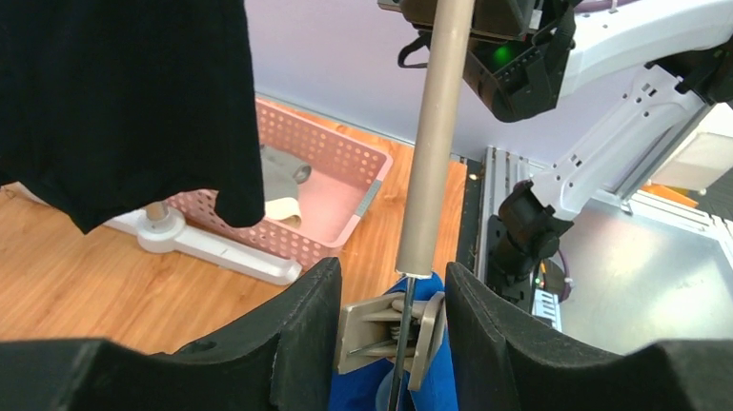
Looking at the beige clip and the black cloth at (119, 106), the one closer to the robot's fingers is the beige clip.
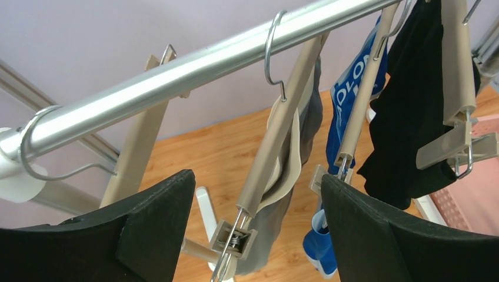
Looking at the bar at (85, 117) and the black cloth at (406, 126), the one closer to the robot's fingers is the bar.
